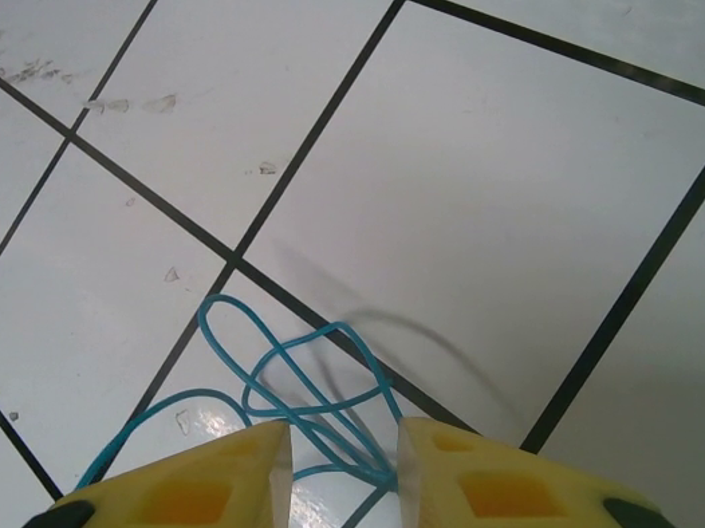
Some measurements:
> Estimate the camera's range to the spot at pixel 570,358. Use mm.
Around 129 mm
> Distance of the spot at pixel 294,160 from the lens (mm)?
Around 167 mm
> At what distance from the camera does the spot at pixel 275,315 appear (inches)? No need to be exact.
Around 6 in
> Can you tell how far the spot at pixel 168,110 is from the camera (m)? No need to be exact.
Around 0.19 m
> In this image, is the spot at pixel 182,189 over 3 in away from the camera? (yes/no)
Yes
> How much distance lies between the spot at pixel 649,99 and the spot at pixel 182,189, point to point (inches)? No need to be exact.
Around 6 in
